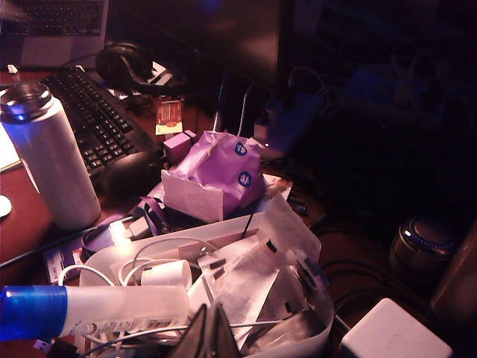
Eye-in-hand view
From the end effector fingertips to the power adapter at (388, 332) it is 31.5 cm.
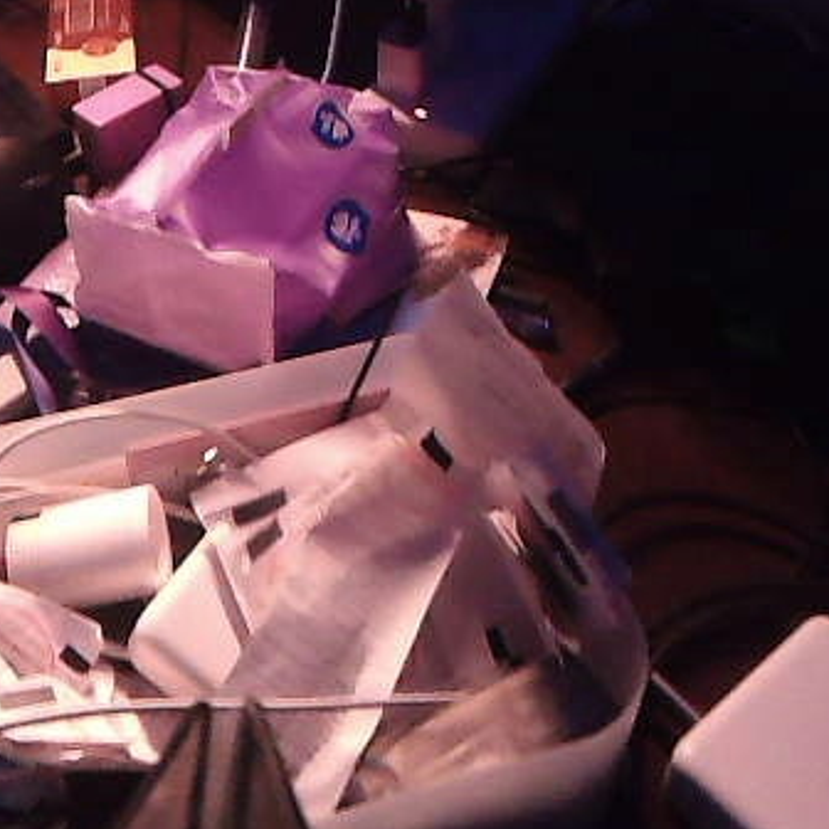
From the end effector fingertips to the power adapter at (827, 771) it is 30.0 cm.
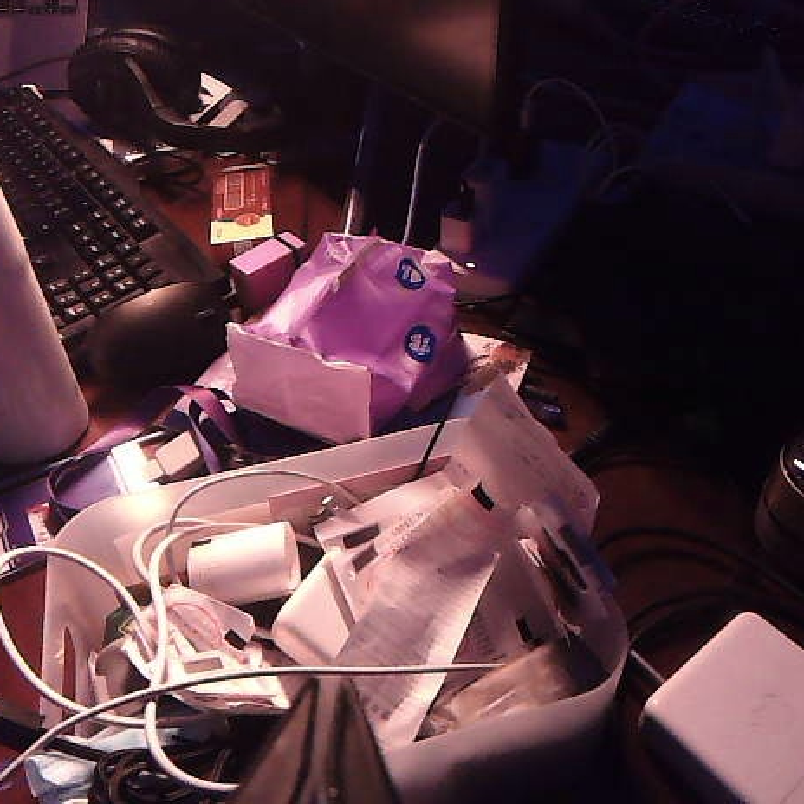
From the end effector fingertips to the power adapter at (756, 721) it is 30.8 cm.
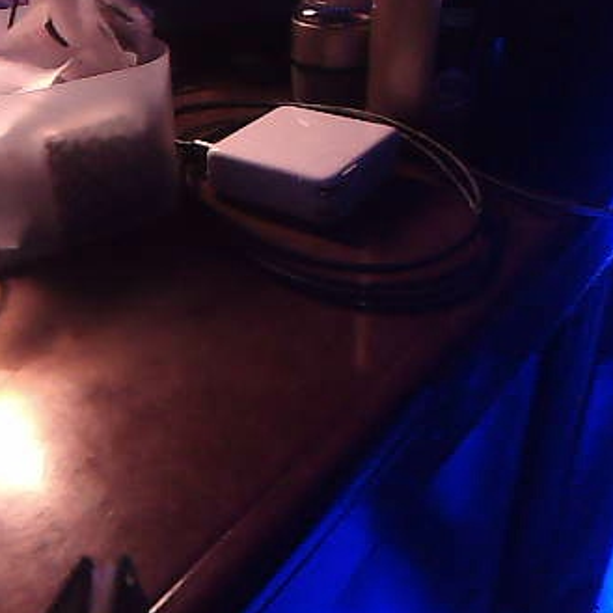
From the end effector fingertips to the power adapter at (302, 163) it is 35.1 cm.
